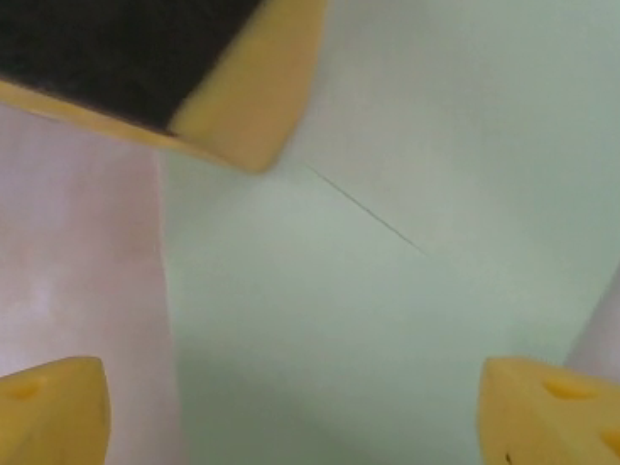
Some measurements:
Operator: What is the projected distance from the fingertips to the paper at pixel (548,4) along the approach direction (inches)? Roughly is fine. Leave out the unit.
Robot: 3
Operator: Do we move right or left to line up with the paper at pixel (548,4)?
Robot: right
